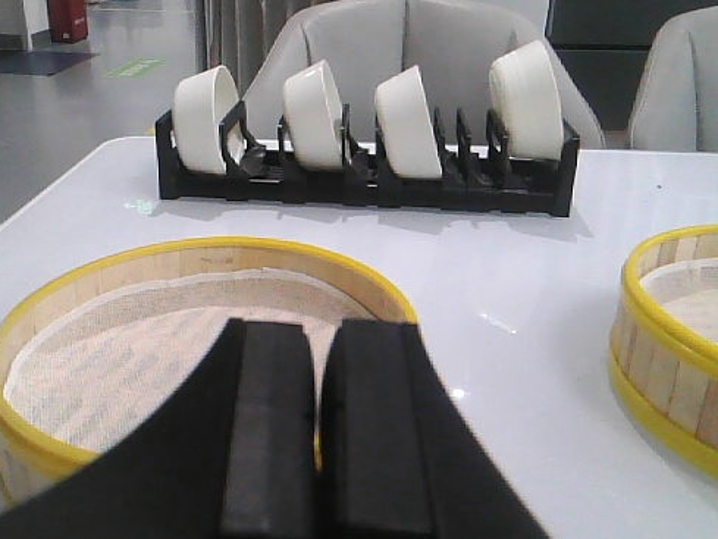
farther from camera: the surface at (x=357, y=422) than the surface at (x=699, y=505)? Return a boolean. False
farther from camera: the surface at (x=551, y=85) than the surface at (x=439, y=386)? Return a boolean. True
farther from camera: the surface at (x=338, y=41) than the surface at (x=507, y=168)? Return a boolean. True
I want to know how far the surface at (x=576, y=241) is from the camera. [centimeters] 64.9 centimeters
